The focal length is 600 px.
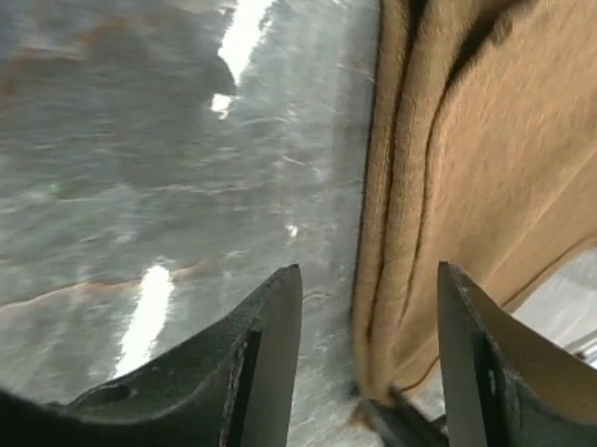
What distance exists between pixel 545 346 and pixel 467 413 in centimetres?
2.0

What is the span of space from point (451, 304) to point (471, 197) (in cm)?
10.9

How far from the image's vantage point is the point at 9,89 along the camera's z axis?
11.3 cm

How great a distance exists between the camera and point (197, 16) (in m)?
0.124

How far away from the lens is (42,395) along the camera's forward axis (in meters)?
0.168

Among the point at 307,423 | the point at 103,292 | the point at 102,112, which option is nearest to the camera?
the point at 102,112

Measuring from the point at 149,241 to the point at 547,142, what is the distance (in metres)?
0.161

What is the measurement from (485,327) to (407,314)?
158mm

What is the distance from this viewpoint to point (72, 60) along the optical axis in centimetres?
11.5

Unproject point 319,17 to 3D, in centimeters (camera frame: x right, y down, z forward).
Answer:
(0.5, -4.9, 14.3)

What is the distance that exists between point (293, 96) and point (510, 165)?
11.0cm

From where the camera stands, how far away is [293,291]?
133 millimetres

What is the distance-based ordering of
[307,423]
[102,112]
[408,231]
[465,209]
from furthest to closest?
[307,423]
[465,209]
[408,231]
[102,112]

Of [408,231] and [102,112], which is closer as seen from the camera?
[102,112]

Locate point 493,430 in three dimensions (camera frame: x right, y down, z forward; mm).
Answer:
(27, 28, 80)

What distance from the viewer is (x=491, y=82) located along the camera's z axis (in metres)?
0.177

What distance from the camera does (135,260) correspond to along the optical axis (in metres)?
0.157

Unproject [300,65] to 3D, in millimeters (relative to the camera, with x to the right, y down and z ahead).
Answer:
(1, -39, 148)

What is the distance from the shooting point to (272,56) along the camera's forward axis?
0.141 meters

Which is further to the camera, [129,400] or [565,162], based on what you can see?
[565,162]

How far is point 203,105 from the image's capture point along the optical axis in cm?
13.9

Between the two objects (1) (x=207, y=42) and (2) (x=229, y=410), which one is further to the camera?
(1) (x=207, y=42)

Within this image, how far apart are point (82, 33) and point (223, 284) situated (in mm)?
91
